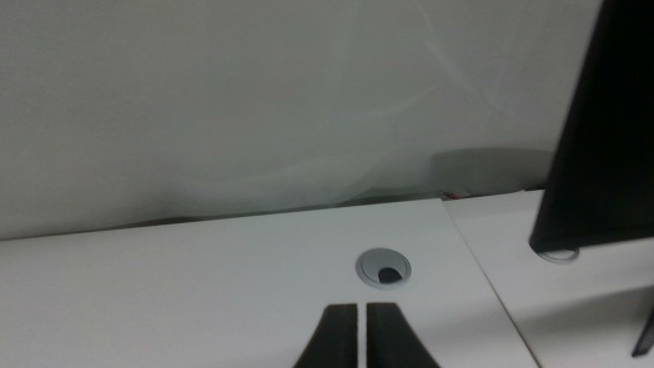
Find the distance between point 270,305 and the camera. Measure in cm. around 50.7 cm
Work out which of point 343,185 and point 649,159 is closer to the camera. point 649,159
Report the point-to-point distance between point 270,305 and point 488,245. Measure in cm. around 24.1 cm
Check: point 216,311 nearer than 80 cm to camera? yep
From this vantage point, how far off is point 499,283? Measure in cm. around 54.7 cm
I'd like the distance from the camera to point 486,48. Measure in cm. around 59.6 cm
